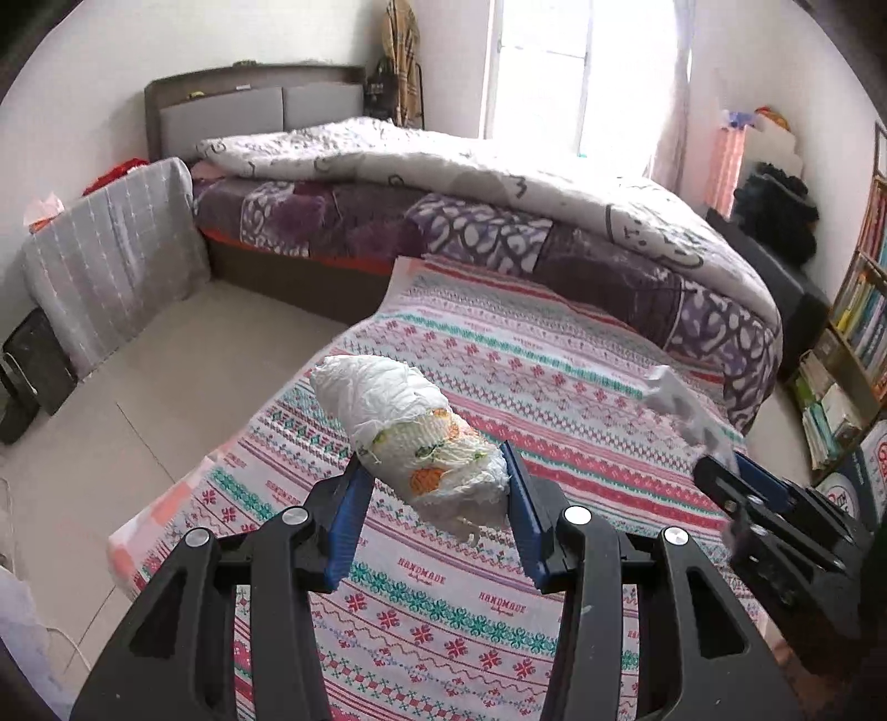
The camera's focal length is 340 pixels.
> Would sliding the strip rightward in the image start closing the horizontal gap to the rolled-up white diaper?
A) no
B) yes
A) no
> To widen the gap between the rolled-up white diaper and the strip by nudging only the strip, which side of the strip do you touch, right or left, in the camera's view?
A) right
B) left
B) left
